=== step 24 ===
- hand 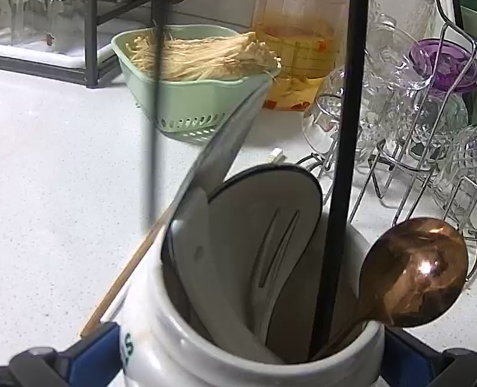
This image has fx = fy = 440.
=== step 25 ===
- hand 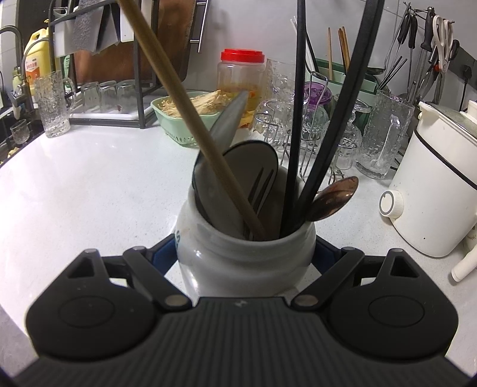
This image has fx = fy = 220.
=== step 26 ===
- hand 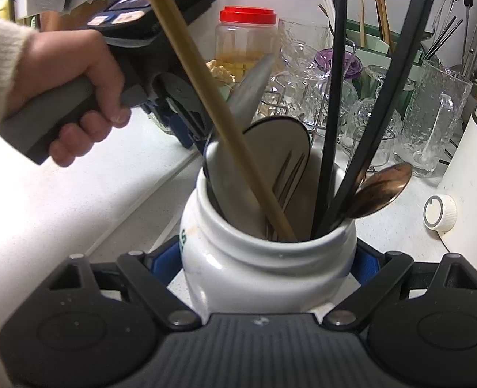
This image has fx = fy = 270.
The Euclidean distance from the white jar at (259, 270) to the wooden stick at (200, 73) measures 2.5 inches.
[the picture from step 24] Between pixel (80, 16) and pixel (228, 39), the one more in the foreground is pixel (228, 39).
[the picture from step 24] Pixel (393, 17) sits 14.3 inches from the camera.
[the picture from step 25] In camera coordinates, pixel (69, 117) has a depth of 17.0 inches.
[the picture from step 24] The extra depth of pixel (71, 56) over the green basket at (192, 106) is 4.2 inches.
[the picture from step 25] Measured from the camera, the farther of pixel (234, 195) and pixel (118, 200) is pixel (118, 200).
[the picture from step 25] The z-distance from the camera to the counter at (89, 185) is 11.1 inches.
